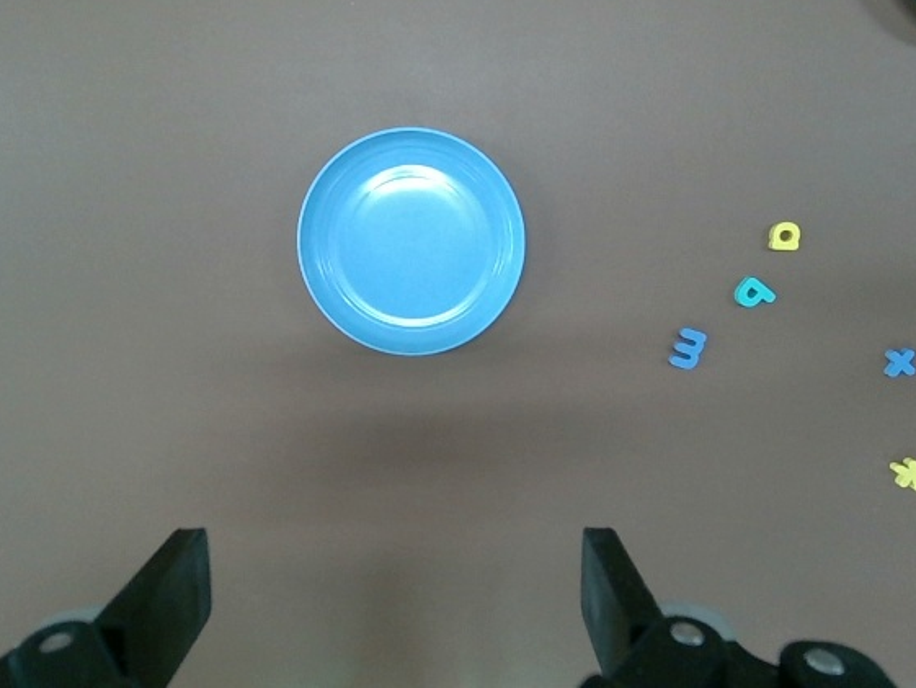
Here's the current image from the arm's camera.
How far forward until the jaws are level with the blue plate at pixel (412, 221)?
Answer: Roughly 40.9 cm.
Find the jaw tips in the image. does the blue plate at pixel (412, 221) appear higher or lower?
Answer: Higher.
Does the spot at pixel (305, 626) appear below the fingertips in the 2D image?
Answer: Yes.
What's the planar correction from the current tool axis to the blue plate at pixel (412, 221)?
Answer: Left by 1.3 cm; up by 9.9 cm.
